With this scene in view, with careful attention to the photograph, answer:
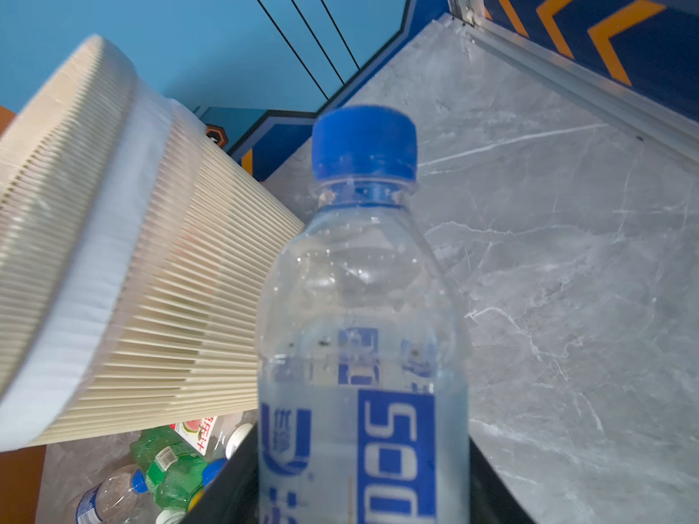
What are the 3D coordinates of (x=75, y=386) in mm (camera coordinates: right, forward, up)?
(-130, 145, -56)

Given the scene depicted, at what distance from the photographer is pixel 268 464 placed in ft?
0.22

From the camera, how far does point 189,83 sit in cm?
43.2

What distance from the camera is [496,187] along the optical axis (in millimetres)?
335

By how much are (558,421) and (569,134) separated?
272 mm

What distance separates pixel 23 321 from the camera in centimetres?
12.3

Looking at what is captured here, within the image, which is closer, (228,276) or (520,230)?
(228,276)

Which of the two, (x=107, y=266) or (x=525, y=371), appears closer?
(x=107, y=266)

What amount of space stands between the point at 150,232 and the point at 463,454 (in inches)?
7.18

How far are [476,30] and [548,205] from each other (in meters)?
0.32

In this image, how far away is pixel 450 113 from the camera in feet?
1.32

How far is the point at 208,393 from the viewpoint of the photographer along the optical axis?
21.5cm

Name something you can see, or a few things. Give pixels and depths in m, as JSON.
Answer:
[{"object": "bin", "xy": [84, 253], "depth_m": 0.142}]

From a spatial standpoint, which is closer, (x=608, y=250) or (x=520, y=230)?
(x=608, y=250)

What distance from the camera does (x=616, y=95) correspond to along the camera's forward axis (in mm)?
343

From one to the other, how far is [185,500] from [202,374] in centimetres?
27.2

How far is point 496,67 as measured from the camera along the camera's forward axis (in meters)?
0.39

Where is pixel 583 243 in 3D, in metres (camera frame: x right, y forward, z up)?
(0.223, 0.275, 0.016)
